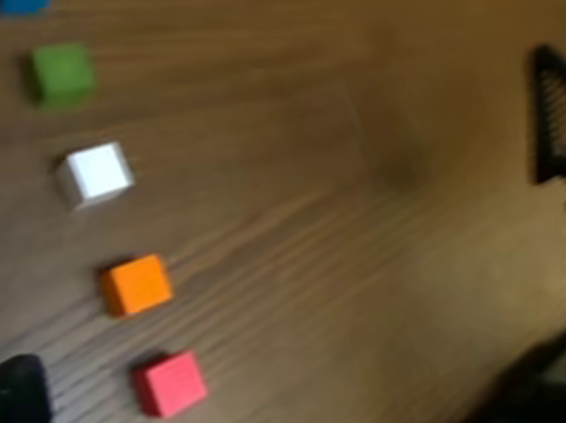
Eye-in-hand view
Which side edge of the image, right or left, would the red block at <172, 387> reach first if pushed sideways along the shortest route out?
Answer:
left
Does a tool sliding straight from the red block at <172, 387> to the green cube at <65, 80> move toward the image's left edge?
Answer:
yes
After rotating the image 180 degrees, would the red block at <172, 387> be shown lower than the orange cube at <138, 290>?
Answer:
no
